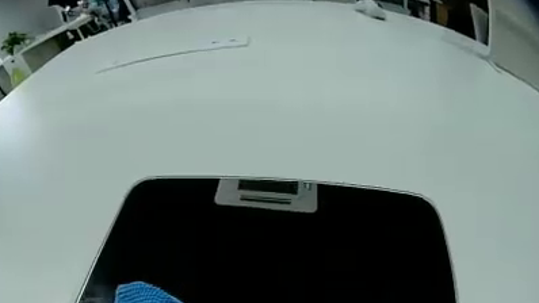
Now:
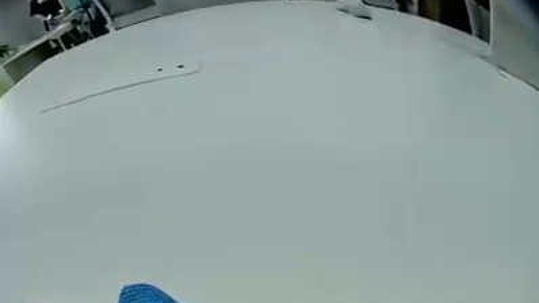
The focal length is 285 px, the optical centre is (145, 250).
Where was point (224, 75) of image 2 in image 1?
[269, 49]
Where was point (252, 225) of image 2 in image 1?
[316, 125]
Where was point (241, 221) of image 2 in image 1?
[308, 123]
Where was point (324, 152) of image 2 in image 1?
[353, 95]
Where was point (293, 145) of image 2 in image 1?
[331, 90]
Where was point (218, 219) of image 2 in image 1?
[292, 121]
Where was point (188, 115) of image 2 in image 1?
[249, 70]
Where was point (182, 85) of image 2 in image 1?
[236, 53]
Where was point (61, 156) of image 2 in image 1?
[140, 93]
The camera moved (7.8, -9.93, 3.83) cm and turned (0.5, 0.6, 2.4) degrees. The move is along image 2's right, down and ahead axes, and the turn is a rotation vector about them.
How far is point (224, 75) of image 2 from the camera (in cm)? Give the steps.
Match in image 1: (269, 49)
Lens distortion: too large to triangulate
Depth by eye ≈ 29.4 cm
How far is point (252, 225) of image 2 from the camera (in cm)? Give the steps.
Match in image 1: (316, 125)
Lens distortion: too large to triangulate
Depth by eye ≈ 16.5 cm
